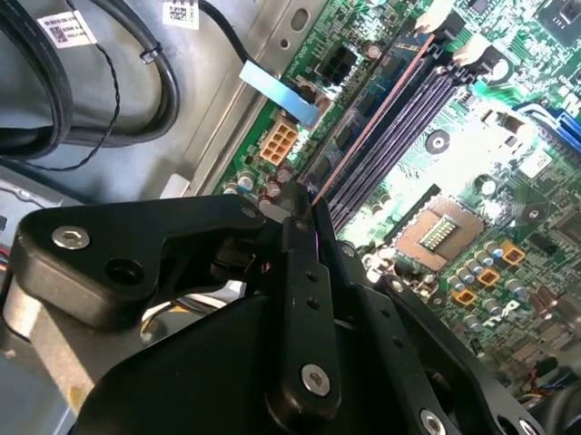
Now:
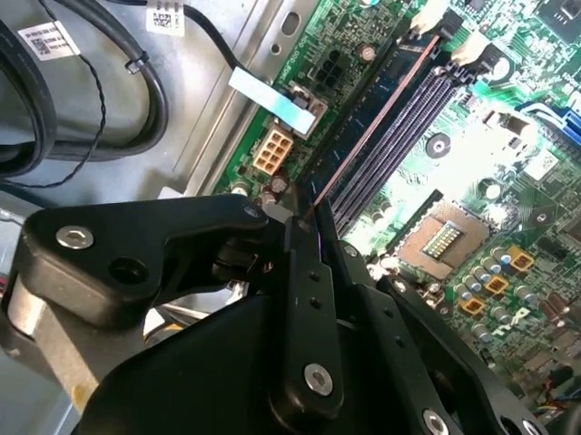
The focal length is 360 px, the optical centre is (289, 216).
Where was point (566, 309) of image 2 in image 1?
[554, 302]
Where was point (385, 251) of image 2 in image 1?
[383, 242]
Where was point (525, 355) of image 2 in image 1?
[513, 346]
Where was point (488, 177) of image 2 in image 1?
[485, 173]
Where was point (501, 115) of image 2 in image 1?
[499, 114]
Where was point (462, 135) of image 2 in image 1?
[461, 132]
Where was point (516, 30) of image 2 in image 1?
[516, 33]
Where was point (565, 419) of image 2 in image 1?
[547, 406]
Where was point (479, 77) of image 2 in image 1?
[479, 77]
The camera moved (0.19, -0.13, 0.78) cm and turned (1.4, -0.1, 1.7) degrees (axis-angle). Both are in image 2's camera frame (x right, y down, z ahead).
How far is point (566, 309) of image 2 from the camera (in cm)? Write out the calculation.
Match in image 1: (554, 302)
Lens distortion: small
Without the rotation = (554, 302) rotated by (-1.4, 0.1, -1.7) degrees = (559, 303)
Disparity in x = 559 - 566 = -7 px, too small to triangulate
Estimated depth ≈ 22.0 cm
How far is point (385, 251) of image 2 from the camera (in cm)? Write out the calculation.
Match in image 1: (383, 242)
Lens distortion: small
Without the rotation = (383, 242) rotated by (-1.4, 0.1, -1.7) degrees = (385, 248)
Disparity in y = 248 - 251 = -3 px, too small to triangulate
Estimated depth ≈ 19.3 cm
